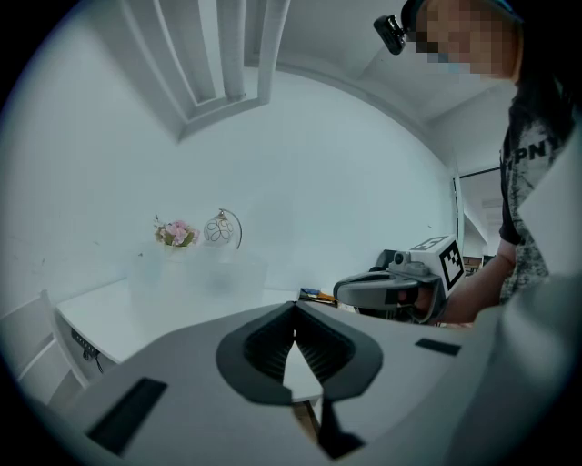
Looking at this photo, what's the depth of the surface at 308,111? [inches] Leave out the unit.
31.8
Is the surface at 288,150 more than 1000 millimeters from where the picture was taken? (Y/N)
N
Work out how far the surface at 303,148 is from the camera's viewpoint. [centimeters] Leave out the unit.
79.5
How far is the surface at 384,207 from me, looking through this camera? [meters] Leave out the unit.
0.926
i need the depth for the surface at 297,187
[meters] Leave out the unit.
0.786
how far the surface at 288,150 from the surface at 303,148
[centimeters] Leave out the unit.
9.8
